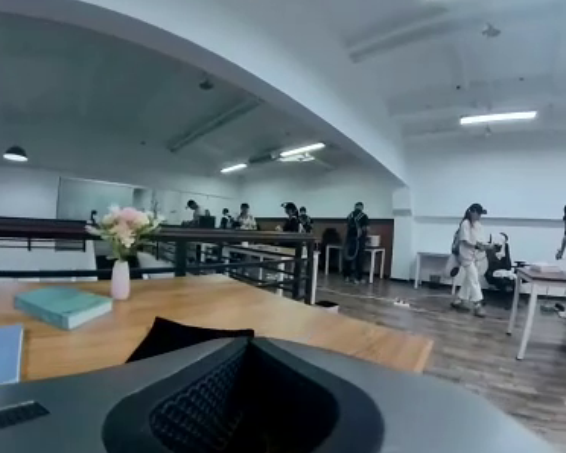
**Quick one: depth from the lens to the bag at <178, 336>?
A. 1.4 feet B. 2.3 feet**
A. 1.4 feet

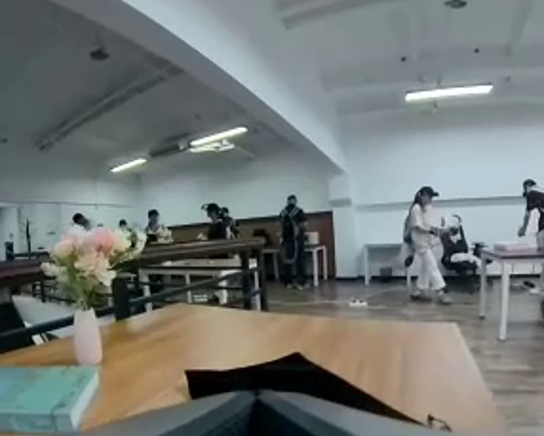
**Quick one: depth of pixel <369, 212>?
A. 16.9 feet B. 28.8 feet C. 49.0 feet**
A. 16.9 feet

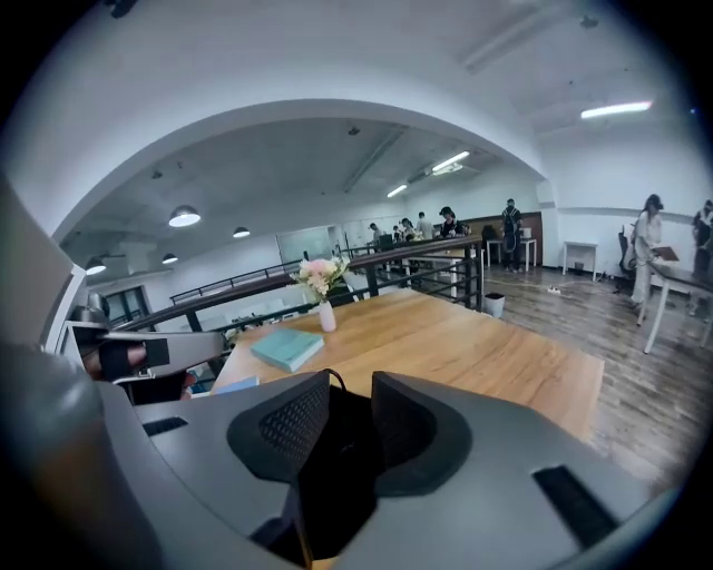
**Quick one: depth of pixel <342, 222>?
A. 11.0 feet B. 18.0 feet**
B. 18.0 feet

